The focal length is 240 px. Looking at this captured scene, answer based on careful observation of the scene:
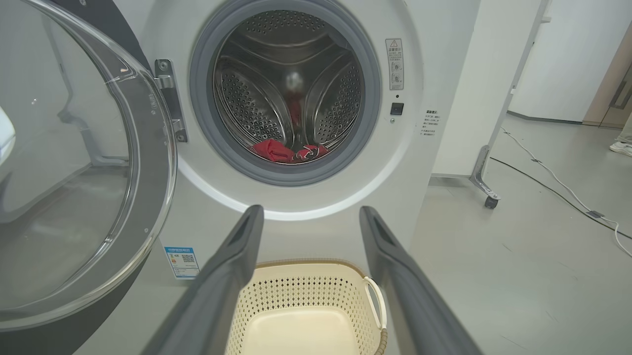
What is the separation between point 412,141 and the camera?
43.4 centimetres

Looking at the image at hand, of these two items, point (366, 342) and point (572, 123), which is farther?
point (572, 123)

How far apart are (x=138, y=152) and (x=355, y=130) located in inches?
13.10

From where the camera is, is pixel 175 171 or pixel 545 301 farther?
pixel 545 301

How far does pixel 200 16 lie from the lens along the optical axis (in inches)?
13.58

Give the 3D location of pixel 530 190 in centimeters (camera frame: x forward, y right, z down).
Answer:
(117.9, 107.1, 9.0)

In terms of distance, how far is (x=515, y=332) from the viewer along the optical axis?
0.527 metres

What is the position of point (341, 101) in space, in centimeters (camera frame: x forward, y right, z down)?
(71.7, 7.8, -20.7)

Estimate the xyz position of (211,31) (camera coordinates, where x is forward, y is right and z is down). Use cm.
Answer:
(35.5, -15.5, -20.9)

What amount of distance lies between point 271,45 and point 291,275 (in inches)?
21.59

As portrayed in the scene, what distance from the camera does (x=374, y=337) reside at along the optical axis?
0.394m

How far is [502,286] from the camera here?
0.643m

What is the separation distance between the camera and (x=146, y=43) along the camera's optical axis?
0.350 metres

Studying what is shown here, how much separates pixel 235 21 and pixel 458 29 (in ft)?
1.086

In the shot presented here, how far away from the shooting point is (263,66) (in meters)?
0.649

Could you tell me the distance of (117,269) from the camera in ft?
0.846

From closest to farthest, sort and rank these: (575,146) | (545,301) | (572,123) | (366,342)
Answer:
(366,342) → (545,301) → (575,146) → (572,123)

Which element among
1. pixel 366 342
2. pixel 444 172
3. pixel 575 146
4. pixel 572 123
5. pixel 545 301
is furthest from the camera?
pixel 572 123

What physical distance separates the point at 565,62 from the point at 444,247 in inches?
122.12

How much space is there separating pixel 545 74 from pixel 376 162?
130.23 inches

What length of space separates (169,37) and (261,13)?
144 millimetres

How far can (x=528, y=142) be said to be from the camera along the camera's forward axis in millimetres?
1925

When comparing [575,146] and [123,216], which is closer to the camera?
[123,216]
